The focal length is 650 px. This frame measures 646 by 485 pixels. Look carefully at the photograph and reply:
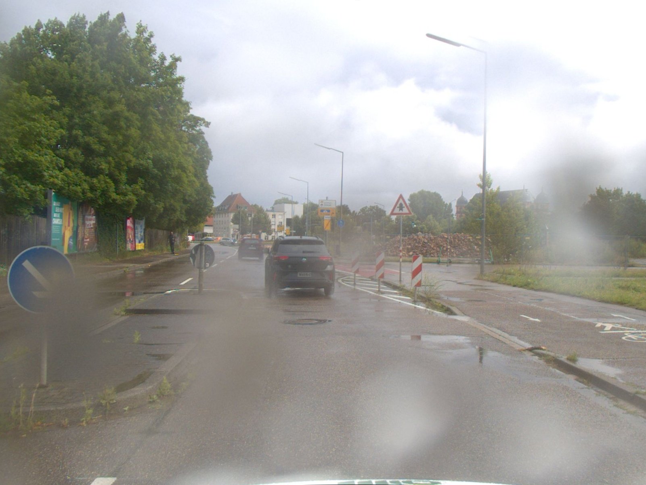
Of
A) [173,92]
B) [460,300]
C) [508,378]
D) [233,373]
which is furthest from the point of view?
[173,92]

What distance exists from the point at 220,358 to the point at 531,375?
3858 millimetres

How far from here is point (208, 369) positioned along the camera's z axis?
25.2 feet

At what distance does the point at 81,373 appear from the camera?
606 centimetres

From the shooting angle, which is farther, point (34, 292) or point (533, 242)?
point (533, 242)

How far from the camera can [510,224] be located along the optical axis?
1848 inches

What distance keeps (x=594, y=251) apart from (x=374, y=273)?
31973mm

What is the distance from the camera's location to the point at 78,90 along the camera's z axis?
98.0 feet

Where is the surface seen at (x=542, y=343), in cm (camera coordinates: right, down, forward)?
(324, 142, 947)

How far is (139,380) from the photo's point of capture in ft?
20.3

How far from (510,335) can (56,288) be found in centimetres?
684

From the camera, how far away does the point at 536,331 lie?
34.7ft

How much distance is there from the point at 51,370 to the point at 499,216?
44.7 meters

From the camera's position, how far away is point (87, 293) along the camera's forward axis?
244 inches

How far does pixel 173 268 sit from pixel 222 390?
1291mm

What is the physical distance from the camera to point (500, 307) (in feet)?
45.1

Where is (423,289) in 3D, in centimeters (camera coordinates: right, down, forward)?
(295, 131, 1903)

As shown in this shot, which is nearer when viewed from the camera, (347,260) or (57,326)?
(57,326)

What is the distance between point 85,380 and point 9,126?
18.5 m

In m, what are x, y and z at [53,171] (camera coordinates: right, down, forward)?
(-9.73, -2.43, 24.05)

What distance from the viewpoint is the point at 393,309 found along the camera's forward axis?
53.3ft

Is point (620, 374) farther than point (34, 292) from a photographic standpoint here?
Yes

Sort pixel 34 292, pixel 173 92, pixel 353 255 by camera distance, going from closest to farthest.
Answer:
pixel 34 292, pixel 353 255, pixel 173 92
